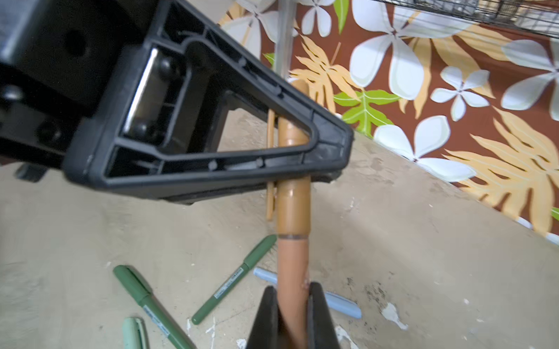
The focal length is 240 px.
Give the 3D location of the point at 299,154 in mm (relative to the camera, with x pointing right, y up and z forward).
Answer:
(7, 7, 83)

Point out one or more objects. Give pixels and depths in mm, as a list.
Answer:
- brown pen (290,263): 87 mm
- table (424,230): 393 mm
- brown cap (292,208): 88 mm

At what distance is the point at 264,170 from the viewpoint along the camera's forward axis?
7.9cm

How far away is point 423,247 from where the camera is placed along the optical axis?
0.367 meters

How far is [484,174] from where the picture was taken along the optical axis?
1.547 ft

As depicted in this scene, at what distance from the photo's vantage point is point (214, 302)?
0.278 metres

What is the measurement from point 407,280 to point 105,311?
368mm

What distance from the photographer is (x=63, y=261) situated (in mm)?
299

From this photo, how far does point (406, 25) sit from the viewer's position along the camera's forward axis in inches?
18.63

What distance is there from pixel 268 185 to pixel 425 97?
542 mm

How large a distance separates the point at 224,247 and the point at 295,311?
0.264 m

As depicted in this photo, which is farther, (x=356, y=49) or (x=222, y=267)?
(x=356, y=49)

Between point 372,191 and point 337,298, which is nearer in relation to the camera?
point 337,298

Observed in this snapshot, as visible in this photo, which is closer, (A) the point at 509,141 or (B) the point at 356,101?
(A) the point at 509,141

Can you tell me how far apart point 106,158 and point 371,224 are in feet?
1.269

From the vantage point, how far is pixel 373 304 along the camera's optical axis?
29.9cm

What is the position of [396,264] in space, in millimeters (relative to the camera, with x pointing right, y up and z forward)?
(169, -121, 343)

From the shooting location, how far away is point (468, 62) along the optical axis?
1.397 ft
